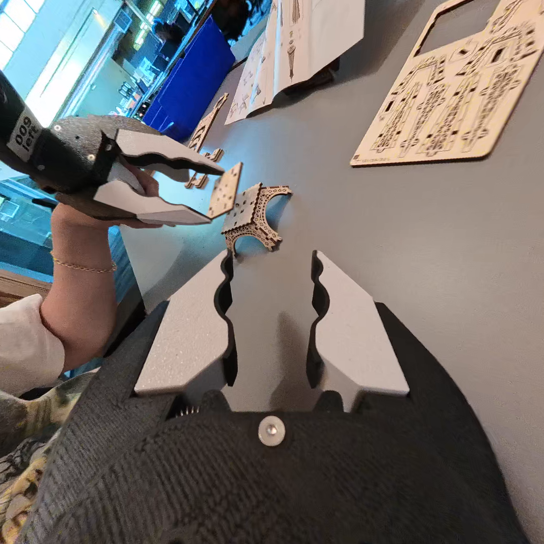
Q: is pixel column 290, row 115 further away than 20 cm from cam
A: yes
Q: am i right that pixel column 77, row 507 is further from camera than pixel column 495, row 74
A: no
Q: Is the camera closer to pixel column 425, row 393 than to pixel column 445, row 30?
A: yes
Q: Range to pixel column 358, row 182?
A: 18.2 cm
Q: Does pixel column 423, row 29 fall at a range of less than 50 cm from the camera?
A: yes
